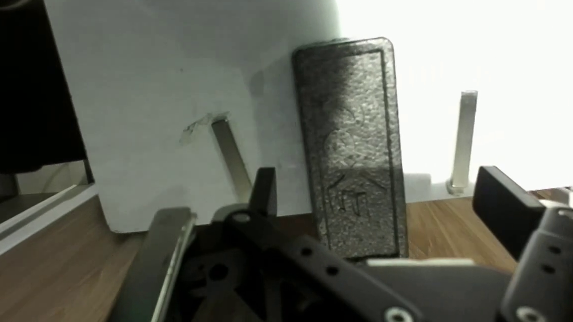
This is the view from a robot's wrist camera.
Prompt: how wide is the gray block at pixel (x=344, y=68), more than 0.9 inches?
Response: yes

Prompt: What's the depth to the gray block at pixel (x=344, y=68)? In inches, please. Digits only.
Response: 7.6

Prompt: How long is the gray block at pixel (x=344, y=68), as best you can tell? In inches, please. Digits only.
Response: 4.8

